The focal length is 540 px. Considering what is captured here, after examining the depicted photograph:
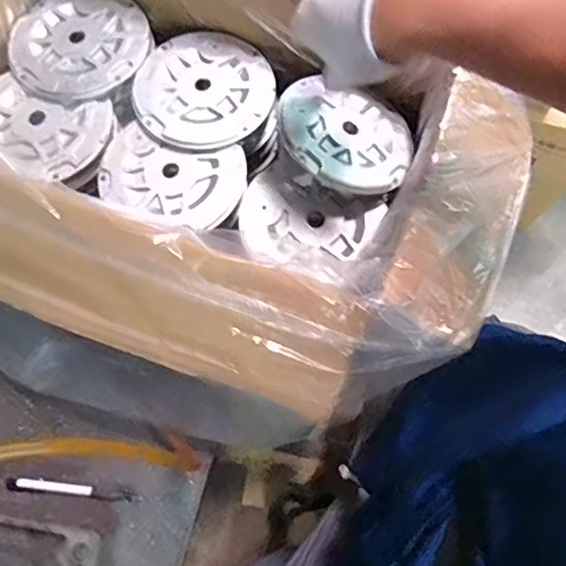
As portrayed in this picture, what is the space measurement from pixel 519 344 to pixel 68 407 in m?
0.50

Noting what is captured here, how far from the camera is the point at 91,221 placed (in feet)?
1.43

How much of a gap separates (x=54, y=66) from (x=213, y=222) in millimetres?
224

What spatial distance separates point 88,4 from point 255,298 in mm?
371

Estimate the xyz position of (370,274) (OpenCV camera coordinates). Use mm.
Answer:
(69, -7, 422)

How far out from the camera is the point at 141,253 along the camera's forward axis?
1.431 ft

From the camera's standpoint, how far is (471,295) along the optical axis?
1.588 ft

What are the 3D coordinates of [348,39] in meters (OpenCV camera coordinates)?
(0.043, -0.158, 0.351)

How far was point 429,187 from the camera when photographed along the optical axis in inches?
17.32

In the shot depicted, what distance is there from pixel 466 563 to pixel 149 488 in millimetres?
377

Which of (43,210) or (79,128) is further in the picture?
(79,128)

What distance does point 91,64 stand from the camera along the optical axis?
53.9 centimetres

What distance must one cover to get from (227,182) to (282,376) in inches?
7.51

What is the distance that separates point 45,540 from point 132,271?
30.2 cm

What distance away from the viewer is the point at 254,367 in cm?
46.6

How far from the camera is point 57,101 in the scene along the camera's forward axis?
535 millimetres

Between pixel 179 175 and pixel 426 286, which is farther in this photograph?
pixel 179 175

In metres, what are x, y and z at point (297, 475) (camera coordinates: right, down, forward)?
(0.031, 0.403, 1.135)

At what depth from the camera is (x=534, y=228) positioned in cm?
133.5

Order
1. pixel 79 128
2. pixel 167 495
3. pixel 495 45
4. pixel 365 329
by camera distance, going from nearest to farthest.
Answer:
pixel 495 45 → pixel 365 329 → pixel 79 128 → pixel 167 495

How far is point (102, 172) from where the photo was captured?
1.739 ft

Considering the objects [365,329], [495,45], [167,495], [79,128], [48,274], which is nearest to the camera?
[495,45]

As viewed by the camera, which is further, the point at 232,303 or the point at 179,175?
the point at 179,175
